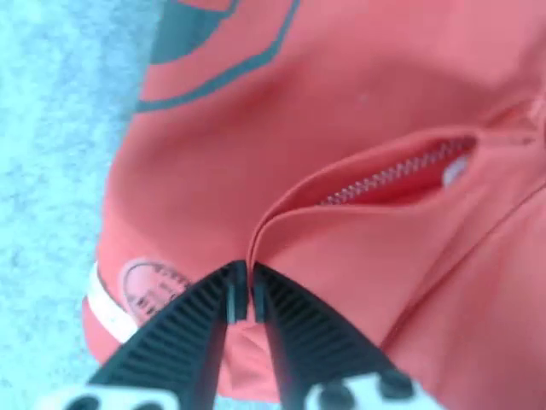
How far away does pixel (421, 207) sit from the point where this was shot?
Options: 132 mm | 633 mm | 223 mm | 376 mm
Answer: 132 mm
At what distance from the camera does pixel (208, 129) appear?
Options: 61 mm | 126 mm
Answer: 126 mm
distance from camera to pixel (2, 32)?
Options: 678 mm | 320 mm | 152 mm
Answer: 152 mm
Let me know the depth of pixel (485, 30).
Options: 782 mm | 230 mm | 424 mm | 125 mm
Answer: 125 mm
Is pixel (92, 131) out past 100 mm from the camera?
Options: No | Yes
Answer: Yes
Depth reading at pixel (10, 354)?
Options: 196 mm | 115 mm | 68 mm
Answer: 196 mm
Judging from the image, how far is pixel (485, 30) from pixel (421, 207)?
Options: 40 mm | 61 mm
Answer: 61 mm
